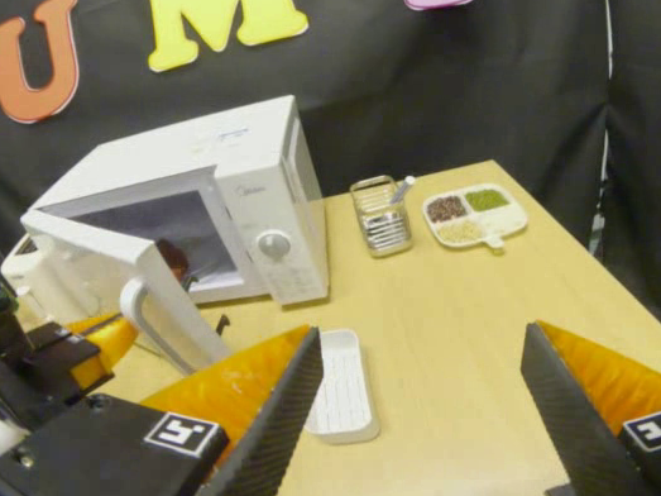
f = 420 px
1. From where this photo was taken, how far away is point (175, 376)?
529mm
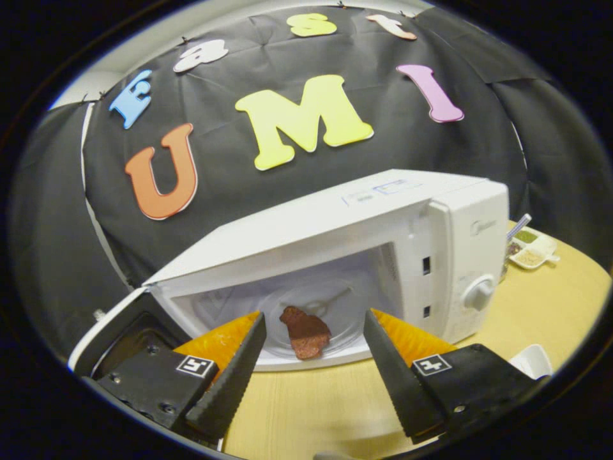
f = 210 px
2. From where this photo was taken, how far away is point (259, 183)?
554mm
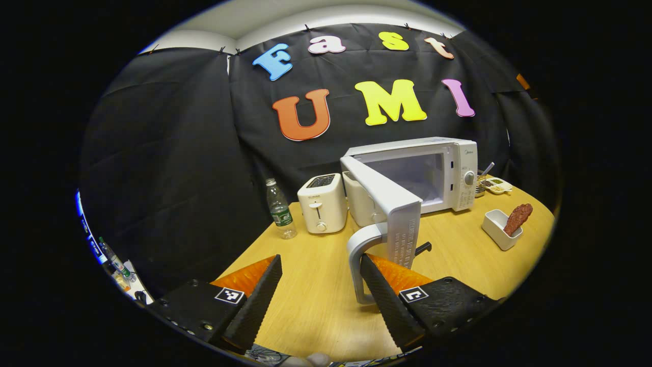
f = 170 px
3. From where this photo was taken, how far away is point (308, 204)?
441mm
